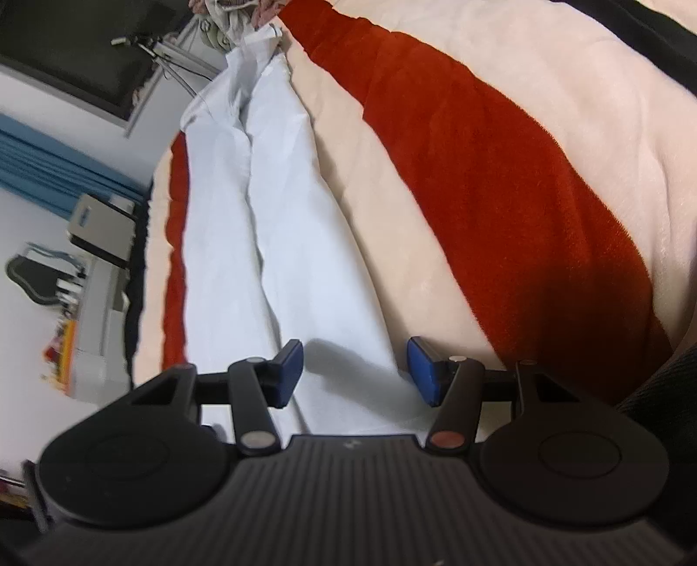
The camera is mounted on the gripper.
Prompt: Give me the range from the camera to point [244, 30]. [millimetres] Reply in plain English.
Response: Point [244, 30] lies at roughly 975 mm from the camera.

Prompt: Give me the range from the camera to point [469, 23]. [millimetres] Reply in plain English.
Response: Point [469, 23] lies at roughly 211 mm from the camera.

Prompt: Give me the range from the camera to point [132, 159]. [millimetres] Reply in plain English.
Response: Point [132, 159] lies at roughly 1593 mm from the camera.

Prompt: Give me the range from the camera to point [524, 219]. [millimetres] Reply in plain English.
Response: Point [524, 219] lies at roughly 155 mm from the camera.

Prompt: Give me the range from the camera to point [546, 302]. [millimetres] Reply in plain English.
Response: Point [546, 302] lies at roughly 138 mm from the camera.

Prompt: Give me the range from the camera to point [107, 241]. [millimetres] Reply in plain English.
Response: Point [107, 241] lies at roughly 1159 mm from the camera.

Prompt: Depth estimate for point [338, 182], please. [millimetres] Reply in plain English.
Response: The picture puts point [338, 182] at a depth of 246 mm.

